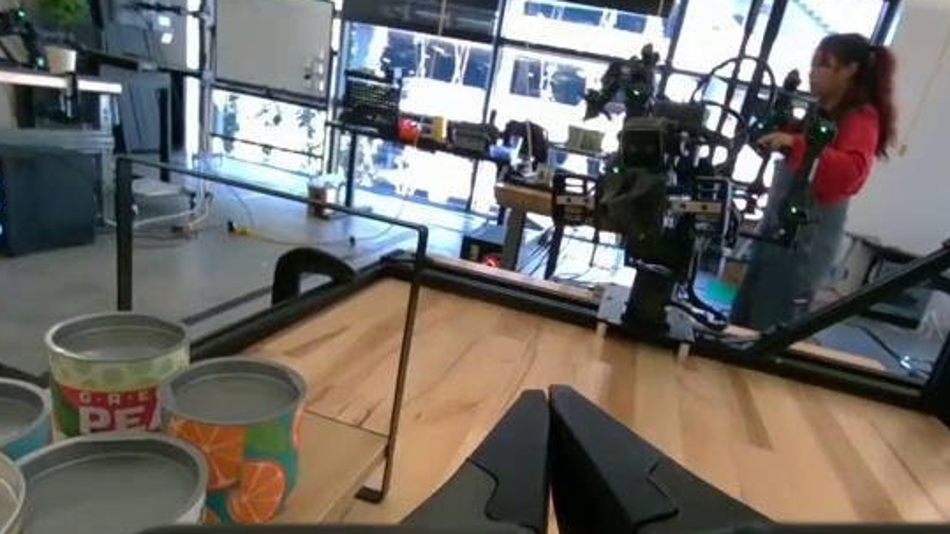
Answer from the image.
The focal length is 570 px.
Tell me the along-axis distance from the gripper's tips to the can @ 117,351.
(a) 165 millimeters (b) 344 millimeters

(a) 165 millimeters

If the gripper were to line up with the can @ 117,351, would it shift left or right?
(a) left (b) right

(a) left

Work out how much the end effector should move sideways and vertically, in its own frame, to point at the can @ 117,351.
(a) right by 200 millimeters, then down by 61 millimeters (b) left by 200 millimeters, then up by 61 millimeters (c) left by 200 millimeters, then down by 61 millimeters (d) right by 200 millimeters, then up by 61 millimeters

(c) left by 200 millimeters, then down by 61 millimeters

